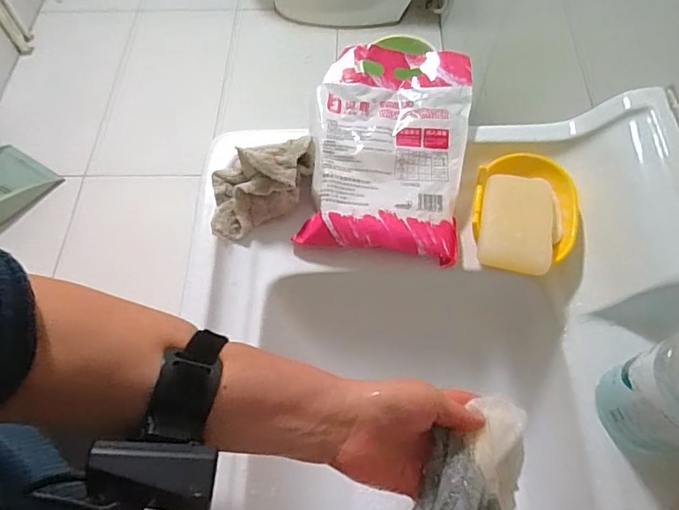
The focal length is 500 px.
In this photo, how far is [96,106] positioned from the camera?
2145 mm

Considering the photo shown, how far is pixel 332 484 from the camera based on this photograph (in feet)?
1.66

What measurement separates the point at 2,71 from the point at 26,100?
0.12m

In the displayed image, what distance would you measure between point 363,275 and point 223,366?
23.7 cm

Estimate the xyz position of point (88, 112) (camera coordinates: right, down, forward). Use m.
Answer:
(-1.073, -0.609, 2.123)

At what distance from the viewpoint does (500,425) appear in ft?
1.25

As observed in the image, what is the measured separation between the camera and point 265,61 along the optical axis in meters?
2.10

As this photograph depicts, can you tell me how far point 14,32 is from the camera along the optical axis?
1897mm

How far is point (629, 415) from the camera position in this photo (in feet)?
1.26

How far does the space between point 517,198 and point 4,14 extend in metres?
2.12

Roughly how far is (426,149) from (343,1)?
5.181 feet

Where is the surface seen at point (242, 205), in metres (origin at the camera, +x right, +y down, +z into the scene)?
(-0.101, -0.052, 0.518)

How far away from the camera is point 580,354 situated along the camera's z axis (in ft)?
1.51

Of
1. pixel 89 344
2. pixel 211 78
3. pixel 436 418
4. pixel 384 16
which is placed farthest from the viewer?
pixel 211 78

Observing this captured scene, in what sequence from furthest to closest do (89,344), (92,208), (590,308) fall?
1. (92,208)
2. (590,308)
3. (89,344)

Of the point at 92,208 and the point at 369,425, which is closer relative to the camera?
the point at 369,425

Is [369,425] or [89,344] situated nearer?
[89,344]

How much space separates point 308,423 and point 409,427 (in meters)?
0.07

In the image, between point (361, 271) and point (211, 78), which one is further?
point (211, 78)

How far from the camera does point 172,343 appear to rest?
31.0cm

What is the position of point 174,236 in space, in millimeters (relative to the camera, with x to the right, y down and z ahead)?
(-598, -65, 1794)

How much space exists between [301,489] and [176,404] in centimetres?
23.9

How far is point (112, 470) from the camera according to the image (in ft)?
0.89
